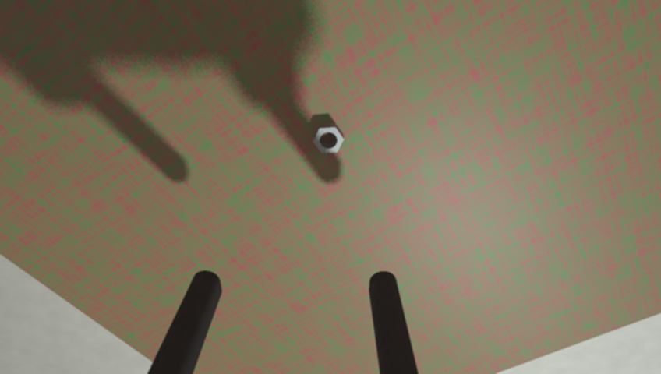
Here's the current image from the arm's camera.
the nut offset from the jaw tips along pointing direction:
45 millimetres
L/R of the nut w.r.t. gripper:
right
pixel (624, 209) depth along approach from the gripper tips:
50 millimetres
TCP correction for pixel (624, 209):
right 178 millimetres, up 9 millimetres
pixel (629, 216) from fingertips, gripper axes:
right 183 millimetres, up 4 millimetres, forward 50 millimetres
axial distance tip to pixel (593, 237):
51 millimetres
